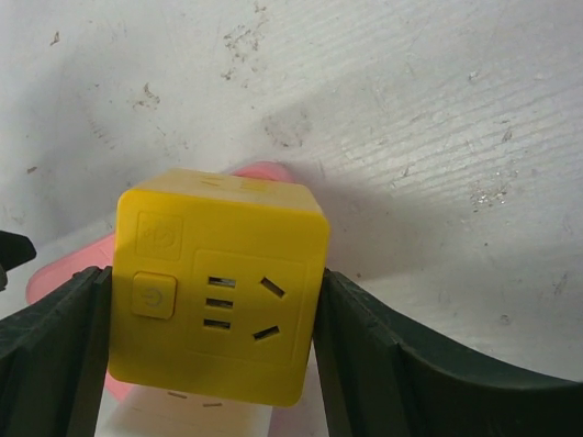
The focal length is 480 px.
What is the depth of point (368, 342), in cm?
9.2
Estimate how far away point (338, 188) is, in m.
0.206
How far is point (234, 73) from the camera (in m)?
0.233
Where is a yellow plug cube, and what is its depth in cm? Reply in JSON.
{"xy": [221, 235], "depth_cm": 12.9}
